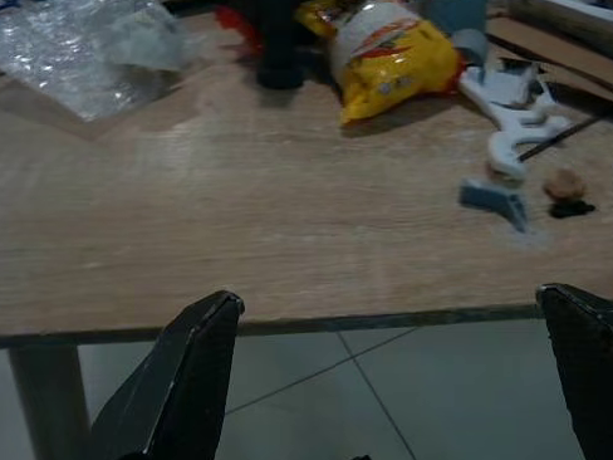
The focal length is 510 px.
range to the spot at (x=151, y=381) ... 7.8 centimeters
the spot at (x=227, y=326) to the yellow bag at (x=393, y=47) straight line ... 25.2 centimeters
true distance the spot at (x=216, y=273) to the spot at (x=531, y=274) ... 13.8 centimeters
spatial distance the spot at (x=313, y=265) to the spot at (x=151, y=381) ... 15.7 centimeters
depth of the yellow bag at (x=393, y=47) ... 30.7 centimeters
